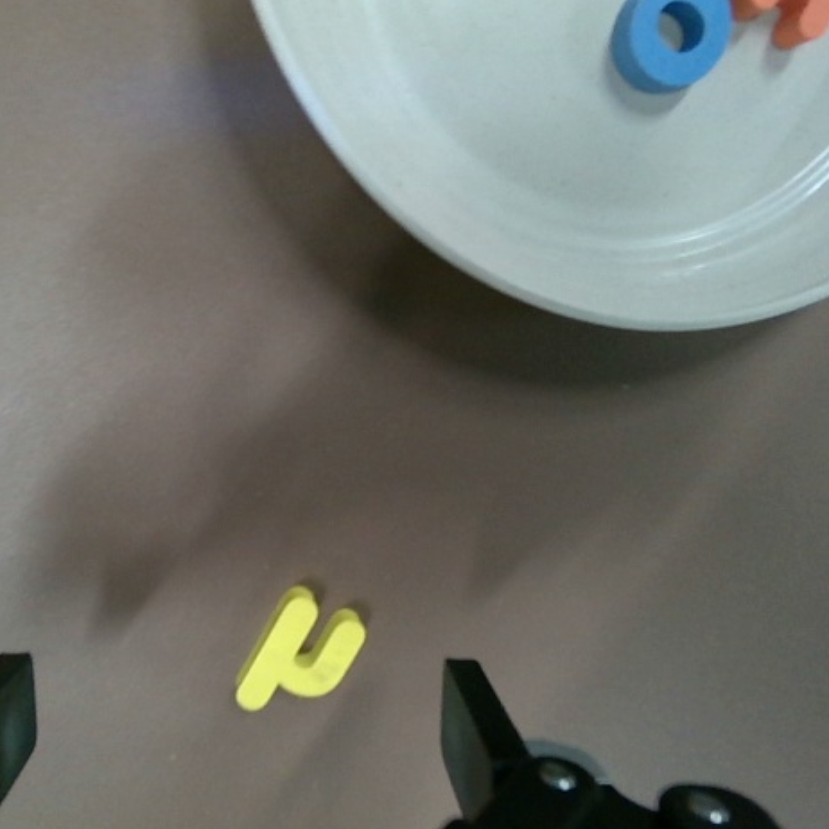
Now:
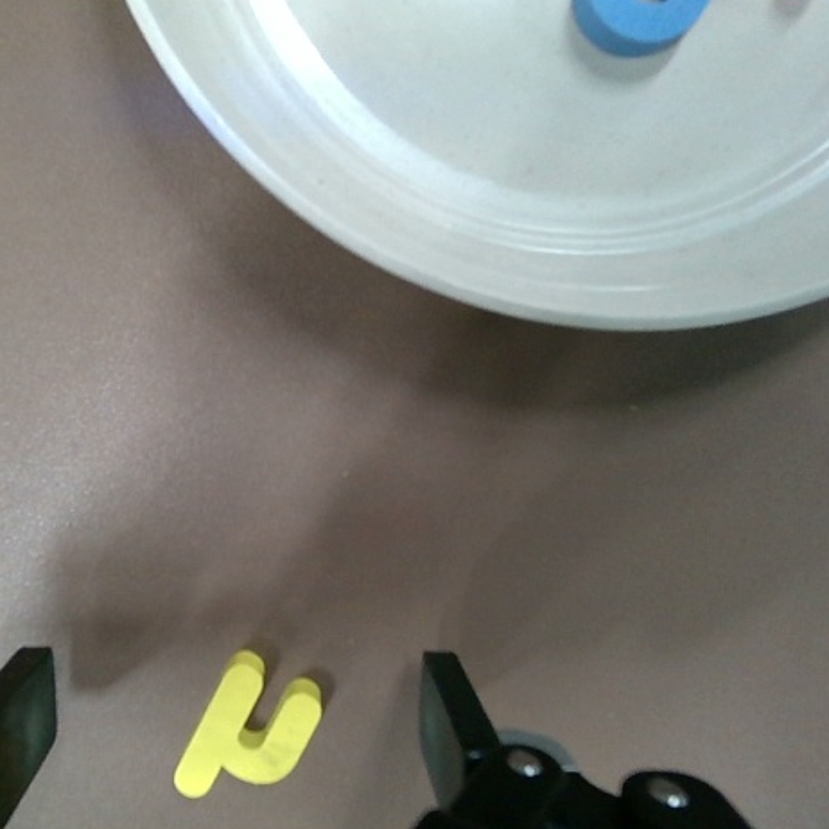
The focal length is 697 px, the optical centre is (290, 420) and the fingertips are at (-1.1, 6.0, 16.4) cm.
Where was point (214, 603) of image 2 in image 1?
[273, 546]
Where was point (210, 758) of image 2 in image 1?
[269, 676]
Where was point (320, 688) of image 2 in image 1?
[361, 616]
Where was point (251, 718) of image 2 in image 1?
[305, 643]
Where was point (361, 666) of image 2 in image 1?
[396, 600]
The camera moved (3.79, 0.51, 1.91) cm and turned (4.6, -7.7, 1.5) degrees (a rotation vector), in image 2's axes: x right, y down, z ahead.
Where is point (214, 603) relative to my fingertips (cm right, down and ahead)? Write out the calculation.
In image 1: (273, 546)
Lens distortion: small
Corrected for the turn = (273, 546) rotated by (-4.6, 7.7, -1.5) degrees = (372, 605)
Parallax in x = 372 − 214 = 158 px
Pixels from centre = 372 − 290 = 82 px
Depth = (focal length × move right − pixels from centre × move ahead) ÷ parallax = (697 × 3.79 − 82 × 1.91) ÷ 158 = (2641.63 − 156.62) ÷ 158 = 2485.01 ÷ 158 = 15.7 cm
Right of the camera = (x − centre x) × depth ÷ focal length = (214 − 290) × 15.7 ÷ 697 = -1.7 cm
Down from the camera = (y − centre y) × depth ÷ focal length = (603 − 420) × 15.7 ÷ 697 = 4.1 cm
Offset = (right, down, depth) − fingertips = (-1.7, 4.1, 15.7) − (-1.1, 6.0, 16.4) = (-0.6, -1.9, -0.7) cm
Between the fingers? no
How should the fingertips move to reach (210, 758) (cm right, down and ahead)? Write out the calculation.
In image 1: (269, 676)
Lens distortion: small
Corrected for the turn = (269, 676) rotated by (-4.6, 7.7, -1.5) degrees = (372, 743)
Parallax in x = 372 − 210 = 162 px
Pixels from centre = 372 − 290 = 82 px
Depth = (focal length × move right − pixels from centre × move ahead) ÷ parallax = (697 × 3.79 − 82 × 1.91) ÷ 162 = (2641.63 − 156.62) ÷ 162 = 2485.01 ÷ 162 = 15.3 cm
Right of the camera = (x − centre x) × depth ÷ focal length = (210 − 290) × 15.3 ÷ 697 = -1.8 cm
Down from the camera = (y − centre y) × depth ÷ focal length = (758 − 420) × 15.3 ÷ 697 = 7.4 cm
Offset = (right, down, depth) − fingertips = (-1.8, 7.4, 15.3) − (-1.1, 6.0, 16.4) = (-0.7, 1.4, -1.1) cm
Between the fingers? maybe
